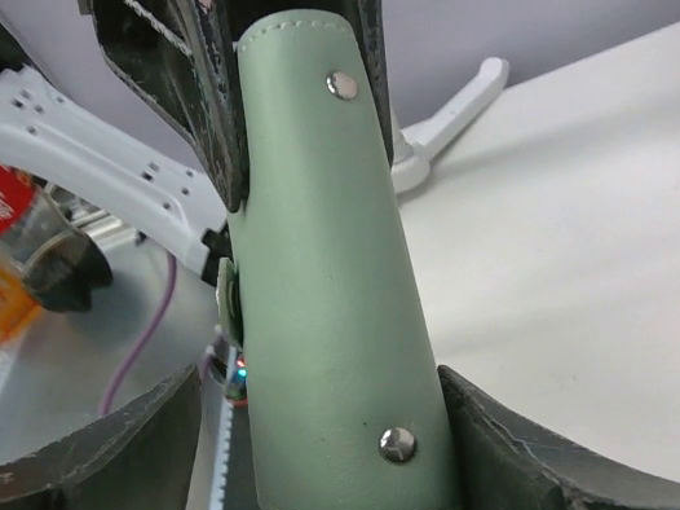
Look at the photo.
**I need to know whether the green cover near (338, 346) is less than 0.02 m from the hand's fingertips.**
No

